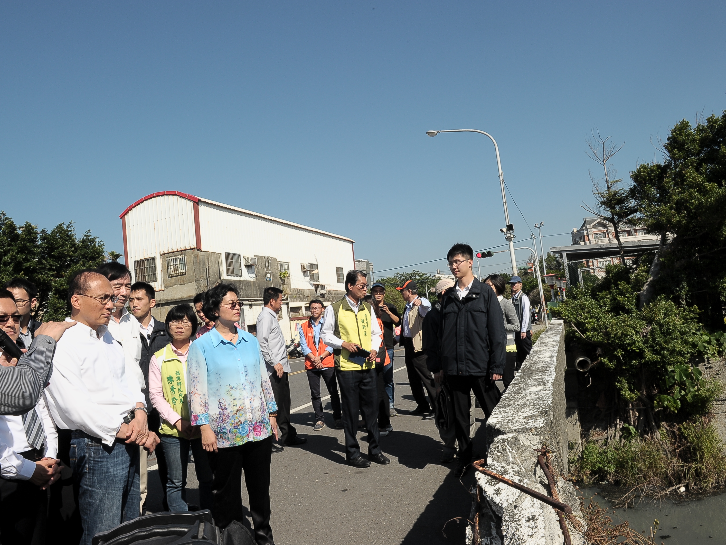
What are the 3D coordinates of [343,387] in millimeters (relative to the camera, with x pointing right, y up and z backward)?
(-225, -1294, -6007)

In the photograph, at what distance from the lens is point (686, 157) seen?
7.49 metres

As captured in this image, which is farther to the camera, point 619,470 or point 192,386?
point 619,470

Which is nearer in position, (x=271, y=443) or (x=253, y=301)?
(x=271, y=443)

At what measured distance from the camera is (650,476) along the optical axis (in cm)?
590

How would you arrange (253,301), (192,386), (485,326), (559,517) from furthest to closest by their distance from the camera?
(253,301), (485,326), (192,386), (559,517)

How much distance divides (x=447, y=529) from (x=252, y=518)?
1.49 m

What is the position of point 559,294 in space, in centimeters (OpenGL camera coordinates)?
(1299, -144, -3573)

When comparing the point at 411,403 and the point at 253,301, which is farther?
the point at 253,301

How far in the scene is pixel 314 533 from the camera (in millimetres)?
4259

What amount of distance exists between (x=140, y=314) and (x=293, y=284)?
1347 inches

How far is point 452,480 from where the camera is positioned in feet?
17.0

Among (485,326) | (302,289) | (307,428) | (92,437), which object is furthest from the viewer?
(302,289)

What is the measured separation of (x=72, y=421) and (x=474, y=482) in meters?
2.29

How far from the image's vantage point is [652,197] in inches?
302

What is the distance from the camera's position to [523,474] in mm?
2507

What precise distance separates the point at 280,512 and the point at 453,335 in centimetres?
228

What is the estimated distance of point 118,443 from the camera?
3.18 metres

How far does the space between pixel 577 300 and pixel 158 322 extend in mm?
5198

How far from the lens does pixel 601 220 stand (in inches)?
373

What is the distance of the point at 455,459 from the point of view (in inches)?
227

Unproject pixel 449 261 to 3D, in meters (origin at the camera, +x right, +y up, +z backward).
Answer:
(0.86, 0.11, -5.36)

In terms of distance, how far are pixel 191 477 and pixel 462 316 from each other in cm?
367
